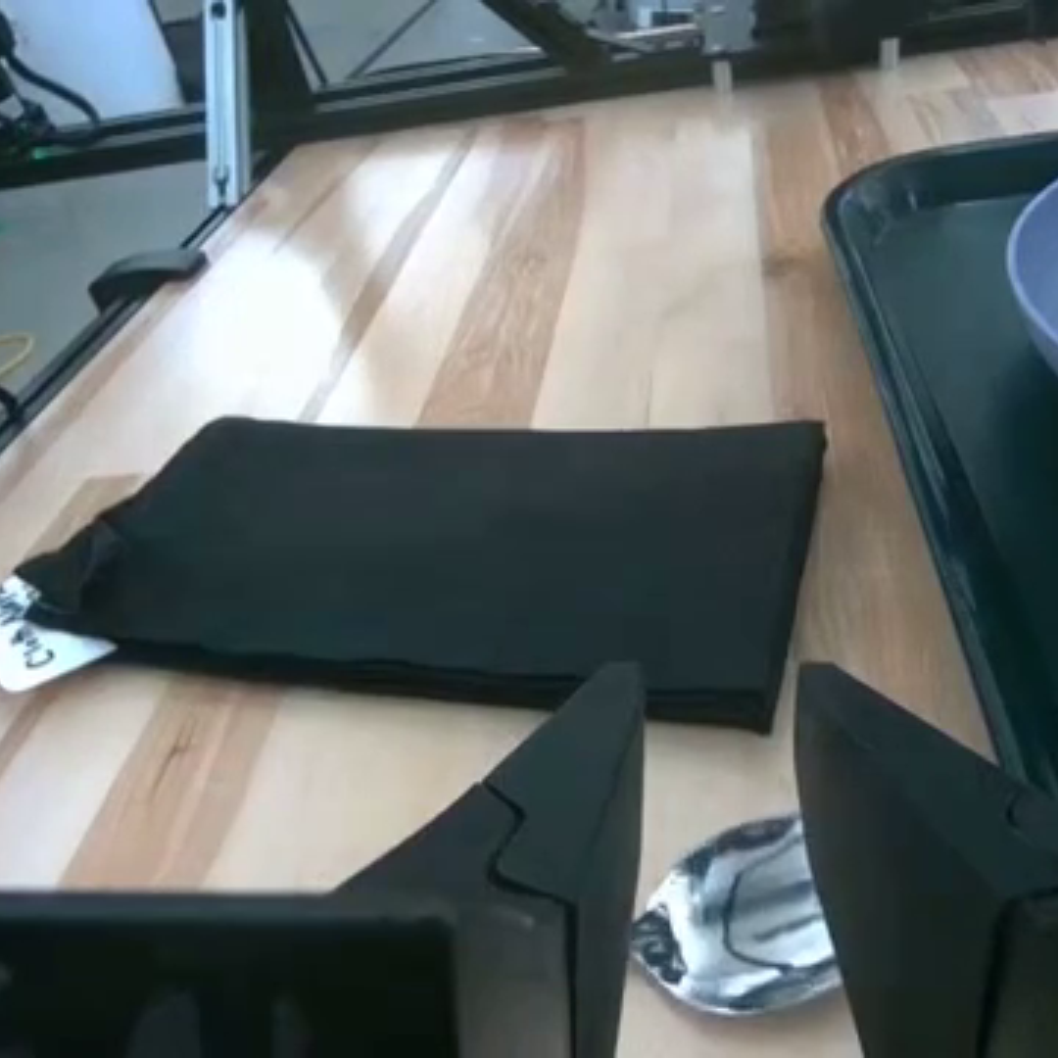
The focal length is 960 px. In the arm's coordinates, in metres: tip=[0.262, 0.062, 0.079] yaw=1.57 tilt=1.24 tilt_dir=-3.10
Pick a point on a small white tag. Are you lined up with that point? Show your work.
Small white tag: pixel (30, 650)
Going straight down, the gripper lands: below the picture
Error right in the picture ≈ -0.197 m
Error up in the picture ≈ 0.118 m
Picture right, in the arm's axes = (cos(yaw), sin(yaw)) = (cos(1.57), sin(1.57)) = (0.001, 1.000)
Picture up, in the arm's axes = (-sin(yaw), cos(yaw)) = (-1.000, 0.001)
Move = error right × picture right + error up × picture up = -0.197 × (0.001, 1.000) + 0.118 × (-1.000, 0.001) = (-0.118, -0.197) m
New position = tip + move = (0.262, 0.062) + (-0.118, -0.197) = (0.144, -0.135) m
Distance to move = √((-0.118)² + (-0.197)²) = 0.230 m
Lined up (within 0.02 m)? 0.230 ≥ 0.02, so no
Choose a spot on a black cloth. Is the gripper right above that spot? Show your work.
Black cloth: pixel (442, 562)
Going straight down, the gripper lands: below the picture
Error right in the picture ≈ -0.079 m
Error up in the picture ≈ 0.144 m
Picture right, in the arm's axes = (cos(yaw), sin(yaw)) = (cos(1.57), sin(1.57)) = (0.001, 1.000)
Picture up, in the arm's axes = (-sin(yaw), cos(yaw)) = (-1.000, 0.001)
Move = error right × picture right + error up × picture up = -0.079 × (0.001, 1.000) + 0.144 × (-1.000, 0.001) = (-0.144, -0.079) m
New position = tip + move = (0.262, 0.062) + (-0.144, -0.079) = (0.118, -0.017) m
Distance to move = √((-0.144)² + (-0.079)²) = 0.164 m
Lined up (within 0.02 m)? 0.164 ≥ 0.02, so no
